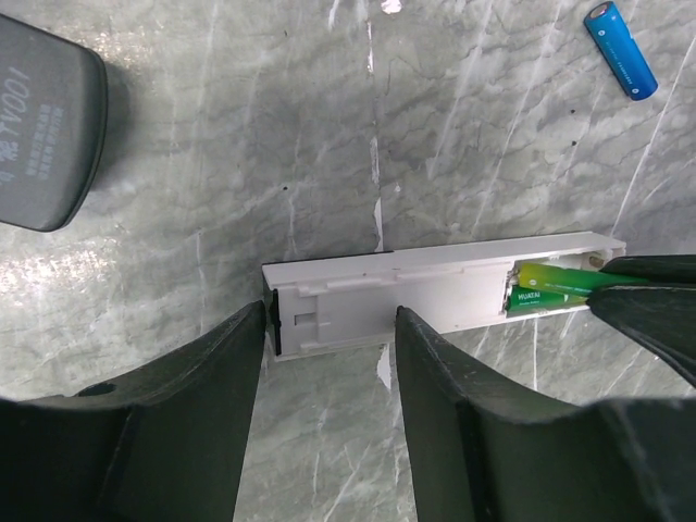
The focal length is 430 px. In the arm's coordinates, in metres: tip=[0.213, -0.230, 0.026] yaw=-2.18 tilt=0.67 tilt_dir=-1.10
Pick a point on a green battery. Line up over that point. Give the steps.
Green battery: pixel (545, 277)
Going straight down, the gripper lands at: (329, 314)
Offset right in the picture ≈ 0.083 m
Offset up in the picture ≈ 0.009 m
Picture right, in the arm's axes = (cos(yaw), sin(yaw)) = (cos(-2.18), sin(-2.18)) = (-0.572, -0.820)
Picture up, in the arm's axes = (-sin(yaw), cos(yaw)) = (0.820, -0.572)
Move = offset right × picture right + offset up × picture up = 0.083 × (-0.572, -0.820) + 0.009 × (0.820, -0.572) = (-0.040, -0.073) m
Goal = tip + move = (0.213, -0.230) + (-0.040, -0.073) = (0.173, -0.303) m
Length of the move = √((-0.040)² + (-0.073)²) = 0.083 m
Lined up already (within 0.02 m)? 0.083 ≥ 0.02, so no
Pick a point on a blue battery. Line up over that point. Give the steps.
Blue battery: pixel (605, 24)
Going straight down, the gripper lands at: (329, 314)
Offset right in the picture ≈ 0.110 m
Offset up in the picture ≈ 0.101 m
Picture right, in the arm's axes = (cos(yaw), sin(yaw)) = (cos(-2.18), sin(-2.18)) = (-0.572, -0.820)
Picture up, in the arm's axes = (-sin(yaw), cos(yaw)) = (0.820, -0.572)
Move = offset right × picture right + offset up × picture up = 0.110 × (-0.572, -0.820) + 0.101 × (0.820, -0.572) = (0.020, -0.148) m
Goal = tip + move = (0.213, -0.230) + (0.020, -0.148) = (0.233, -0.378) m
Length of the move = √(0.020² + (-0.148)²) = 0.149 m
Lined up already (within 0.02 m)? 0.149 ≥ 0.02, so no
